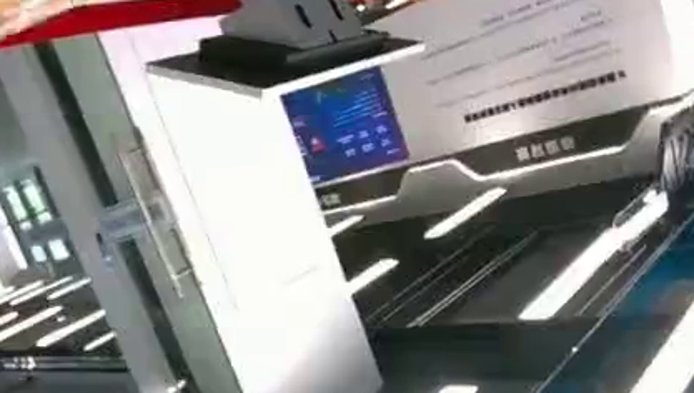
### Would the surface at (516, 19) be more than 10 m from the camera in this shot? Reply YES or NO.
NO.

